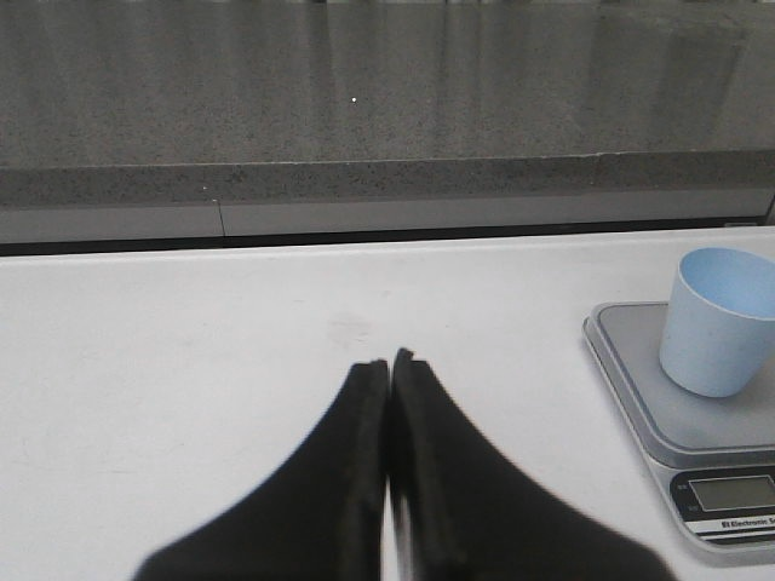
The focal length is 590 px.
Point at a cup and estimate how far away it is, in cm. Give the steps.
Location: (719, 327)
Endpoints: (707, 396), (737, 249)
Apparent size = √((737 − 707)² + (396 − 249)²) = 150 px
Physical size ≈ 10.2 cm
Distance = focal length × physical size / apparent size = 590 × 10.2 / 150 = 40.1 cm
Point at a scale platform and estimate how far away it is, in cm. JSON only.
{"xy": [706, 447], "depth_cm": 37.8}
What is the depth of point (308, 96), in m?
0.687
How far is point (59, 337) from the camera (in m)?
0.496
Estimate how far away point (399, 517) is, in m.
0.095
